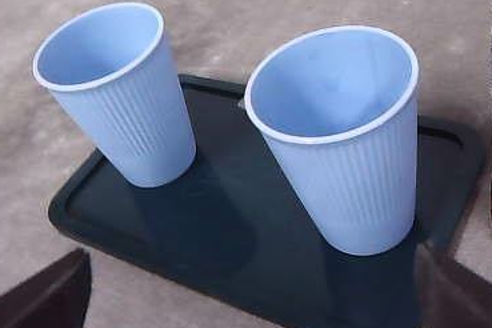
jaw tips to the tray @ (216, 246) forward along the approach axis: 208 mm
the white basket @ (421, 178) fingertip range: no white basket in this image
